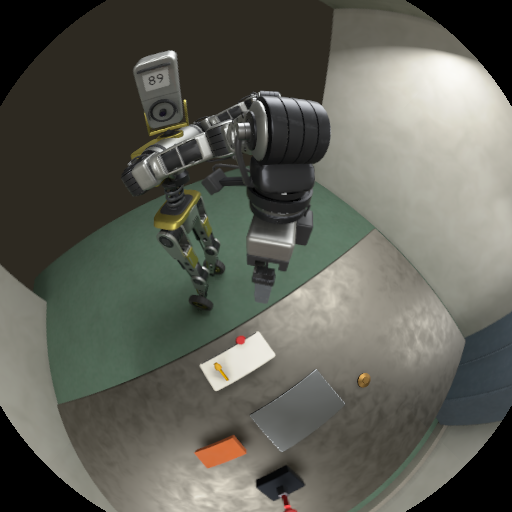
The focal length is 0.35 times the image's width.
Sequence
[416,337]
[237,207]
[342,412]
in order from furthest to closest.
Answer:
1. [237,207]
2. [416,337]
3. [342,412]

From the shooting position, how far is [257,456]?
0.300 m

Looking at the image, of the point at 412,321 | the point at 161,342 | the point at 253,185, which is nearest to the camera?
the point at 253,185

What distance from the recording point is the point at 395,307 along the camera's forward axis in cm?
60.4

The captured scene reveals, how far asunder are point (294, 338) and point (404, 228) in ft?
7.336

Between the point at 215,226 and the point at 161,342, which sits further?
the point at 215,226

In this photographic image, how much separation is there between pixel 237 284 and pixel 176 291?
0.582 m

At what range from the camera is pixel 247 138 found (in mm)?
121

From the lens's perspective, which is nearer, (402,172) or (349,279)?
(349,279)

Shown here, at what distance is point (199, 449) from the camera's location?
0.288m

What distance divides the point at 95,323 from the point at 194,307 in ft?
3.886

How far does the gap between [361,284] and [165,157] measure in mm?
841

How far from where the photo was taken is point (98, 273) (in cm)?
157.3

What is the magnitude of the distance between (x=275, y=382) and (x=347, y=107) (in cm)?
278.4

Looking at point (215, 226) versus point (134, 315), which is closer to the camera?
point (134, 315)

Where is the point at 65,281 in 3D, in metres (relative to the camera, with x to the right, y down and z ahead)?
(-2.655, 0.355, 1.445)

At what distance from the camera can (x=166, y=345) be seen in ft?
4.041

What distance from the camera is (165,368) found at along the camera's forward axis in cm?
46.4

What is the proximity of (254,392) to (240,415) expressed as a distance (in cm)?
9.3

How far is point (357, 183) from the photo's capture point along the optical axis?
82.11 inches

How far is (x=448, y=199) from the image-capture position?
1.037 m

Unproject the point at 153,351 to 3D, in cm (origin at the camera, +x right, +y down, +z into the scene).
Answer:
(-86.5, 80.6, 118.5)

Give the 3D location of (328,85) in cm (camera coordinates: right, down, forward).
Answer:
(98.6, -231.9, 148.8)
